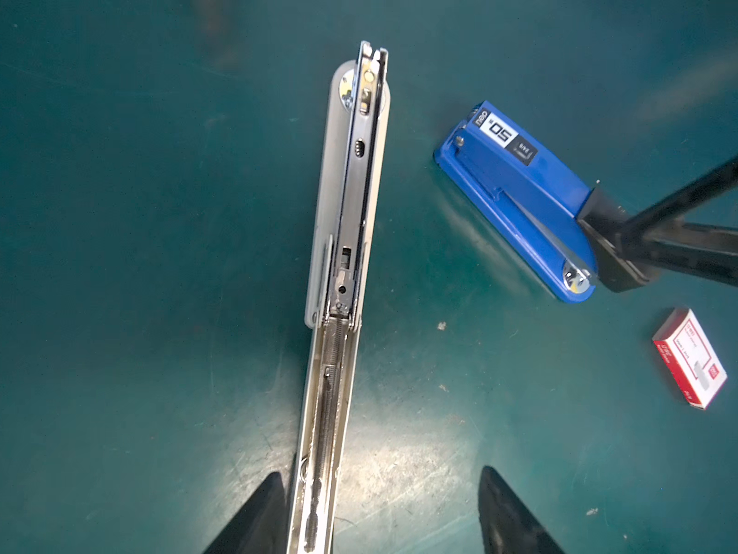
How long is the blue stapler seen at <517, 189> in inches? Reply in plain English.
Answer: The object referred to as the blue stapler seen at <517, 189> is roughly 5 in long.
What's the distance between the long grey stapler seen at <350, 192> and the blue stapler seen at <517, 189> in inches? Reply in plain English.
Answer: The segment joining the long grey stapler seen at <350, 192> and the blue stapler seen at <517, 189> has a length of 4 in.
